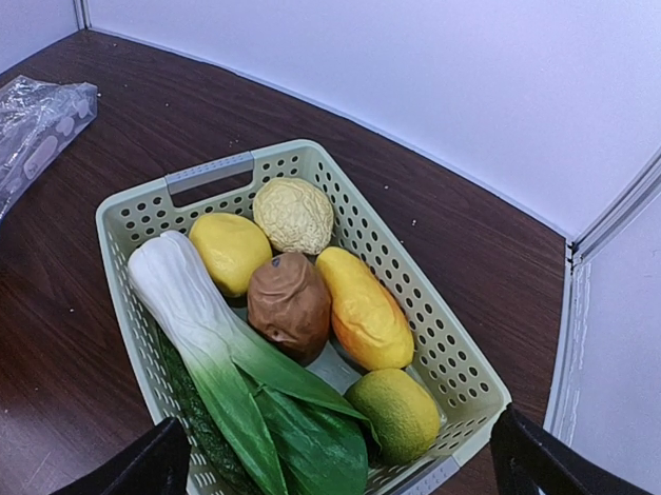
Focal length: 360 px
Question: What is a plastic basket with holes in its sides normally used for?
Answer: It is used for holding, storing or carrying things.

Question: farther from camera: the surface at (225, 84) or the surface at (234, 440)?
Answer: the surface at (225, 84)

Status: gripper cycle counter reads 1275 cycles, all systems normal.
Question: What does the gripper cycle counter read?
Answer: 1275 cycles

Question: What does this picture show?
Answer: A pale plastic basket holding assorted fruit and vegetables sits on a dark wood-look surface beside plain white walls.

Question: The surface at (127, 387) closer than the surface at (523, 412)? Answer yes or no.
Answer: yes

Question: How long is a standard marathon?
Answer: A standard marathon is about 42.2 kilometres long.

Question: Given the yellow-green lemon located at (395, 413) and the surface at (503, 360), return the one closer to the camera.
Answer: the yellow-green lemon located at (395, 413)

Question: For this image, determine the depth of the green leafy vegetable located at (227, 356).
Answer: 21.0 centimetres

